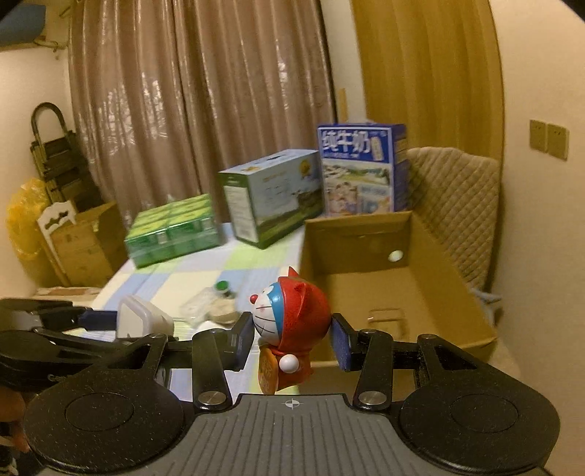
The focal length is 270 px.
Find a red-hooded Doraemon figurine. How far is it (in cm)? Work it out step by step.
Pixel: (291, 313)
Endpoints: (258, 333), (329, 325)
Size in the image = sqrt((329 - 258)^2 + (333 - 325)^2) = 71 px
True size: about 3.4 cm
Depth = focal length * true size / size in the image = 270 * 3.4 / 71 = 12.9 cm
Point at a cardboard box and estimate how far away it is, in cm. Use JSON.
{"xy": [364, 162], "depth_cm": 65.0}
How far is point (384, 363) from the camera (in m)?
0.073
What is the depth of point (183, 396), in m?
0.350
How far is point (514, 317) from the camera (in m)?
0.717
